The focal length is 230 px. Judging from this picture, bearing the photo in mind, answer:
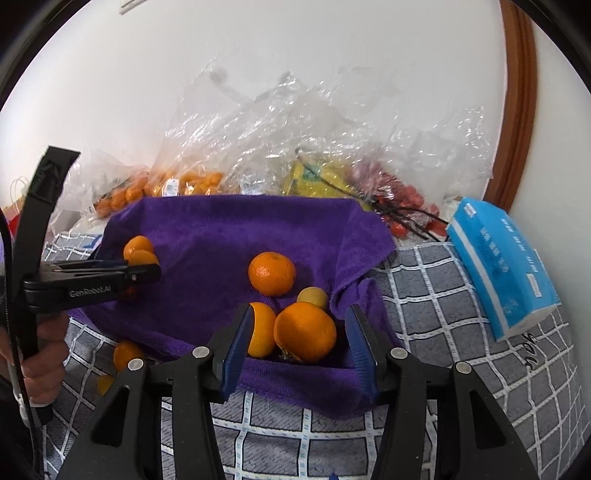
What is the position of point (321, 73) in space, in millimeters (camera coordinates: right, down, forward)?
(36, -298, 293)

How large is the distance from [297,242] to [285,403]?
17.2cm

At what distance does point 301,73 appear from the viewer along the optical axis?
0.29 metres

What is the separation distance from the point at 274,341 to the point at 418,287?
0.493ft

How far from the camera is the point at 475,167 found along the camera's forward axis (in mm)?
266

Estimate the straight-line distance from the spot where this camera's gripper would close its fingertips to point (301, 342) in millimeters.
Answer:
21

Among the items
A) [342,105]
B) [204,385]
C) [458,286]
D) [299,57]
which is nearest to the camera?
[204,385]

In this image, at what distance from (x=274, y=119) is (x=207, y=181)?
0.472 ft

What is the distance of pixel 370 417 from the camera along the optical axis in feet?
0.40

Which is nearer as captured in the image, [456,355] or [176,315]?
[456,355]

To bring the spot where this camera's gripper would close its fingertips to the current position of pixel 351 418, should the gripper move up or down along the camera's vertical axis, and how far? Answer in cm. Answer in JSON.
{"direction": "down", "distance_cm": 7.8}

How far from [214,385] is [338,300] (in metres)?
0.12

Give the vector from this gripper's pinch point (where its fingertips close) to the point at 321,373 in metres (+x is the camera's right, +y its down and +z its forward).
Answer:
(0.012, 0.036, -0.008)

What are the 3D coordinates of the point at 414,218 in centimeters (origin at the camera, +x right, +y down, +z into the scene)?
(15.0, -4.4, 27.0)

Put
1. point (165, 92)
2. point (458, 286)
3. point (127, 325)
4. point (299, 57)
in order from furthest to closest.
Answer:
point (165, 92) → point (299, 57) → point (458, 286) → point (127, 325)

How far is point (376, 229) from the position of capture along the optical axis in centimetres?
23.6

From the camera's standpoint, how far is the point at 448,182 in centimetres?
32.1

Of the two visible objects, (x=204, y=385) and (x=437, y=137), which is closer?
(x=204, y=385)

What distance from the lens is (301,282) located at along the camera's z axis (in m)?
0.21

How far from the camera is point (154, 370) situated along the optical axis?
0.213ft

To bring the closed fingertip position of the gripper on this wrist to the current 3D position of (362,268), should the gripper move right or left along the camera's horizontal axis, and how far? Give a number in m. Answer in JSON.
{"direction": "right", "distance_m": 0.052}

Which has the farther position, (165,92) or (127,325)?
(165,92)

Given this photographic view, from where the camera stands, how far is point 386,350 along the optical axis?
7.7cm

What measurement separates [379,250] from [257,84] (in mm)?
339

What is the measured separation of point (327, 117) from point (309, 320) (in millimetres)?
229

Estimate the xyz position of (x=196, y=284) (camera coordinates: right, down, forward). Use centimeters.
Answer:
(-10.5, 3.3, 21.4)

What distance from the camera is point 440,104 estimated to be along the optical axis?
0.957 ft
